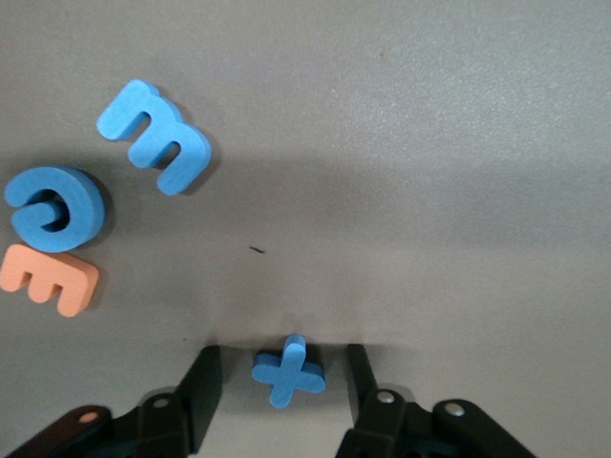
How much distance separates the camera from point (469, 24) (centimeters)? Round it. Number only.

13

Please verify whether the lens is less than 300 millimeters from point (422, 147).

yes

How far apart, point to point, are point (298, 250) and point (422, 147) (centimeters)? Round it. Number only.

6

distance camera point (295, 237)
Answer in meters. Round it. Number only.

0.14

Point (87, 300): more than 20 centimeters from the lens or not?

no

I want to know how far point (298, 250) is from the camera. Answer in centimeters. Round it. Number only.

14

